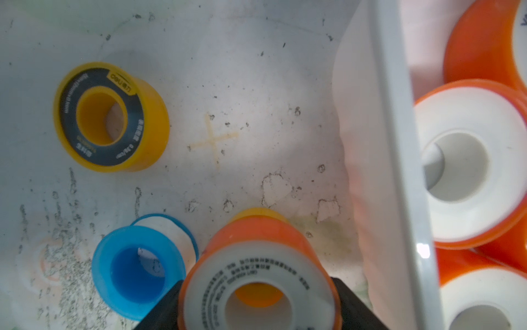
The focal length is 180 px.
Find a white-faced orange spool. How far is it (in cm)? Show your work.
Pixel: (258, 244)
Endpoints: (191, 269), (324, 269)
Size in the image = 324 - 191 = 133 px
Physical size: about 4.8 cm
Distance = focal length * physical size / size in the image = 180 * 4.8 / 133 = 6.5 cm
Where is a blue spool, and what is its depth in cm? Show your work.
Pixel: (130, 289)
Endpoints: (102, 298), (166, 236)
Size in the image = sqrt((166 - 102)^2 + (298 - 236)^2) = 89 px
Physical size: about 5.1 cm
Distance = focal length * physical size / size in the image = 180 * 5.1 / 89 = 10.3 cm
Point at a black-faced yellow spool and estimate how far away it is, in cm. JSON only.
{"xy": [97, 92], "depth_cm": 9.6}
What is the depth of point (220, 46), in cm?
10.8
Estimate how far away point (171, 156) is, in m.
0.116
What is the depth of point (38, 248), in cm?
12.7
